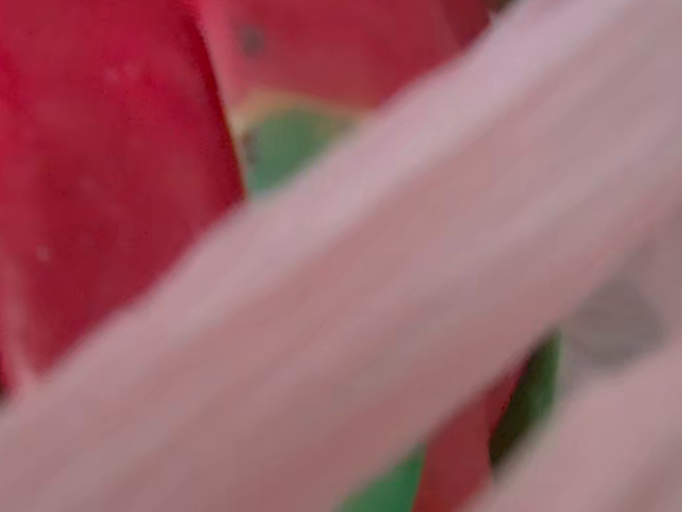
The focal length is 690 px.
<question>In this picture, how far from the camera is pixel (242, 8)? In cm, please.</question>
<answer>7.1 centimeters</answer>
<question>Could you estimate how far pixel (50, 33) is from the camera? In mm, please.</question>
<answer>71 millimeters</answer>
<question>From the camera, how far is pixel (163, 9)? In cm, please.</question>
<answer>7.2 centimeters</answer>
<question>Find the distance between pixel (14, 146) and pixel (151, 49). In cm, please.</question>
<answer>1.6 centimeters</answer>
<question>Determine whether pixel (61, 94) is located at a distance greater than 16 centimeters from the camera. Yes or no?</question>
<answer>No</answer>
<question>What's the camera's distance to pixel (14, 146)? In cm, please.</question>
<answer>7.1 centimeters</answer>
